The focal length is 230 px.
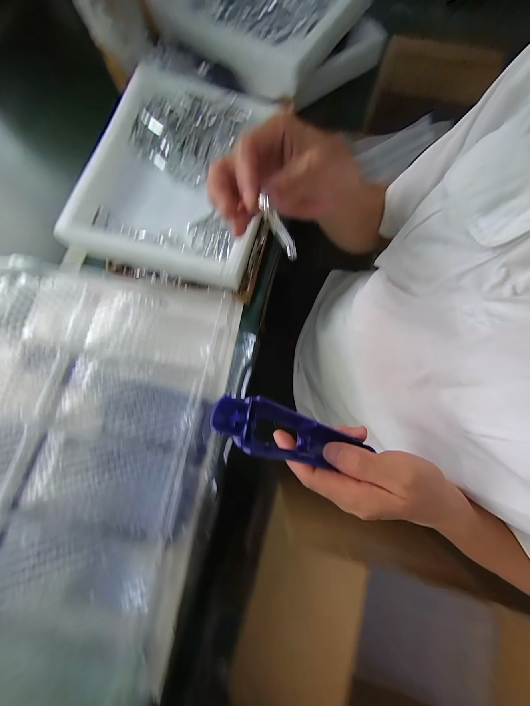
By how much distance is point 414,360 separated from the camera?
27.3cm

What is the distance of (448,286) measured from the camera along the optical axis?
23.0cm

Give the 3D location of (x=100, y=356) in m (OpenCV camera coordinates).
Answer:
(-0.236, 0.005, 0.322)

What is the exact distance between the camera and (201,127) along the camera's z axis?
397mm

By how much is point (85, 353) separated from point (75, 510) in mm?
196

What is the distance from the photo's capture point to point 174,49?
43.7cm

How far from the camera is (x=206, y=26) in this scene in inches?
16.72

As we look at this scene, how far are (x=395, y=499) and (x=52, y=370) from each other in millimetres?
427

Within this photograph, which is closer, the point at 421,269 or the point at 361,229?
the point at 421,269

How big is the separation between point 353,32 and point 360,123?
3.509 ft

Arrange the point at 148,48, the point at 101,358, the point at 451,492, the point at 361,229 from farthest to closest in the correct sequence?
1. the point at 148,48
2. the point at 361,229
3. the point at 101,358
4. the point at 451,492

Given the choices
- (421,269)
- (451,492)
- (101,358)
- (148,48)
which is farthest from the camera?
(148,48)

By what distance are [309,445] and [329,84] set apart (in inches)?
26.78

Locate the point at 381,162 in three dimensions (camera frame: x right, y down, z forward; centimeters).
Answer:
(46.0, -75.4, 89.2)

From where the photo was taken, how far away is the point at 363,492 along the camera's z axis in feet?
0.591

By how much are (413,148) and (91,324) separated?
4.004ft

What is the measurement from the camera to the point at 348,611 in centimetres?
45.6

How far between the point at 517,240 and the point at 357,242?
0.245 metres

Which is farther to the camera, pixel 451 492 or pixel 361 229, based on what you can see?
pixel 361 229

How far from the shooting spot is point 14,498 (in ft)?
0.885

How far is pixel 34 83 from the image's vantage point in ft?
1.695

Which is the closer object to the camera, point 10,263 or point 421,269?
point 421,269

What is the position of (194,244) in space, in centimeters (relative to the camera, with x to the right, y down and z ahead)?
(-11.3, -17.3, 35.8)
